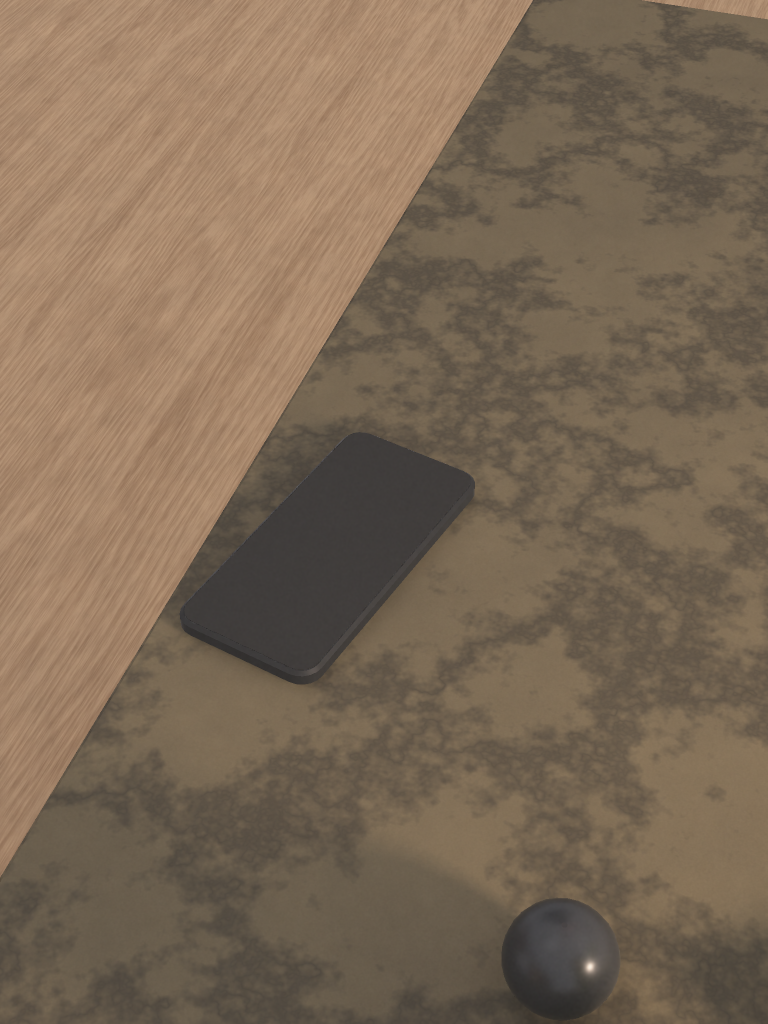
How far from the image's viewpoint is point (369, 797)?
0.656 meters

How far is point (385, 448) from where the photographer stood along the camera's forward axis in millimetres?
790

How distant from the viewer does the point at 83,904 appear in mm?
622

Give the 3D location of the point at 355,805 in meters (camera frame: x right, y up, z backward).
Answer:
(-0.011, -0.111, -0.653)

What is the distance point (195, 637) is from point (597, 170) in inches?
16.06

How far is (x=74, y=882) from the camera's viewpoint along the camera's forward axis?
0.629 m

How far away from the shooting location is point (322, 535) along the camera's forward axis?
0.748 m

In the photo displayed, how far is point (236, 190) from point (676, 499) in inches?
75.38

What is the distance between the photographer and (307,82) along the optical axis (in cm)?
282.9

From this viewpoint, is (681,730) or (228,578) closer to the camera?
(681,730)

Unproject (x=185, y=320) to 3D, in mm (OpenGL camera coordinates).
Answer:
(-271, 261, -2361)

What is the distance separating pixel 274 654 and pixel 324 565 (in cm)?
5.4

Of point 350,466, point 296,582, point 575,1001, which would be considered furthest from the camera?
point 350,466

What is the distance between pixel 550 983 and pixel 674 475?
0.292m

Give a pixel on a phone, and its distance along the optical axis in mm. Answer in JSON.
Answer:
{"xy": [327, 557], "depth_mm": 738}

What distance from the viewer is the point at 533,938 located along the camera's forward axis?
22.34 inches

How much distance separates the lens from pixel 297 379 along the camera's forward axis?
7.435 ft
